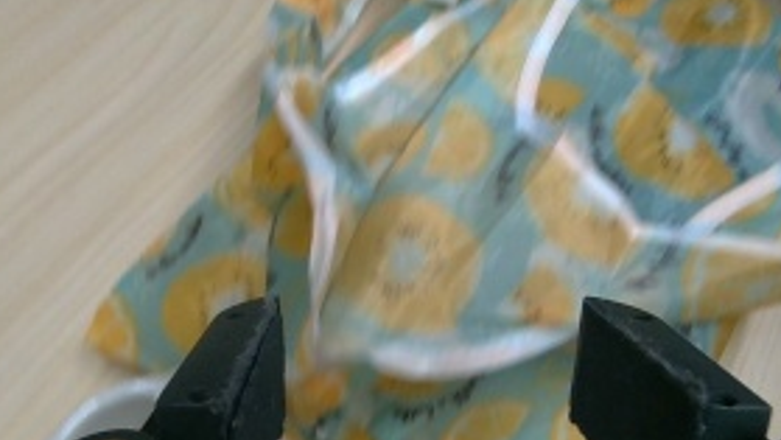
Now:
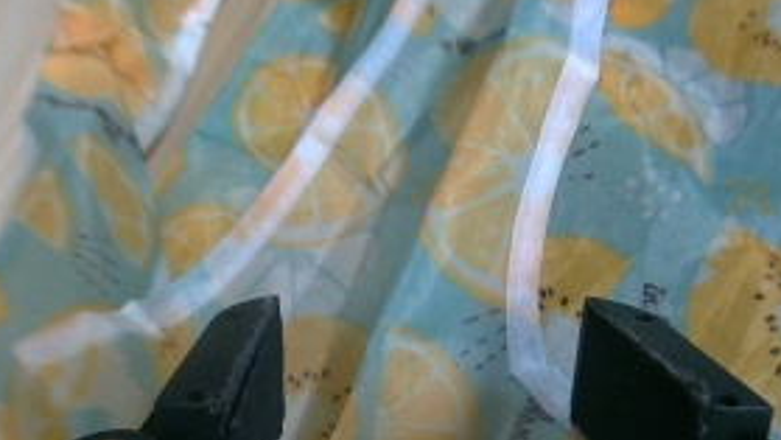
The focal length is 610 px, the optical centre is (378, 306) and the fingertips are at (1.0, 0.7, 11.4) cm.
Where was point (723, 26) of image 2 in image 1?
[680, 18]
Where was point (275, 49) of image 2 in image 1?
[400, 25]
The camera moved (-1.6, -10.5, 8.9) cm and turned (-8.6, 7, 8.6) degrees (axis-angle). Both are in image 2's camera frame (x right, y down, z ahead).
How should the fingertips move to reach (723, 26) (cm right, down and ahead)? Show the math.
Match in image 1: (680, 18)
Lens distortion: small
Corrected for the turn = (680, 18) rotated by (8.6, -7, -8.6) degrees = (561, -125)
Disparity in x = 561 - 723 = -162 px
Pixels from centre = 561 - 378 = 183 px
Depth = (focal length * move right - pixels from centre * move ahead) / disparity = (610 * (-1.6) - 183 * 8.9) / (-162) = (-976 - 1628.7) / (-162) = -2604.7 / (-162) = 16.1 cm
Right of the camera = (x - centre x) * depth / focal length = (723 - 378) * 16.1 / 610 = 9.1 cm
Down from the camera = (y - centre y) * depth / focal length = (26 - 306) * 16.1 / 610 = -7.4 cm
Offset = (right, down, depth) - fingertips = (9.1, -7.4, 16.1) - (1.0, 0.7, 11.4) = (8.1, -8.1, 4.7) cm
Would the fingertips close on that exact spot? no
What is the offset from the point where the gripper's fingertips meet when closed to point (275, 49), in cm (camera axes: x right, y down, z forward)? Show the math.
Match in image 1: (400, 25)
Lens distortion: small
Corrected for the turn = (400, 25) rotated by (8.6, -7, -8.6) degrees = (270, -92)
Disparity in y = -92 - 49 = -141 px
Pixels from centre = -92 - 306 = -398 px
Depth = (focal length * move down - pixels from centre * move ahead) / disparity = (610 * (-10.5) - (-398) * 8.9) / (-141) = (-6405 - (-3542.2)) / (-141) = -2862.8 / (-141) = 20.3 cm
Right of the camera = (x - centre x) * depth / focal length = (275 - 378) * 20.3 / 610 = -3.4 cm
Down from the camera = (y - centre y) * depth / focal length = (49 - 306) * 20.3 / 610 = -8.6 cm
Offset = (right, down, depth) - fingertips = (-3.4, -8.6, 20.3) - (1.0, 0.7, 11.4) = (-4.4, -9.3, 8.9) cm
Would the fingertips close on that exact spot? no
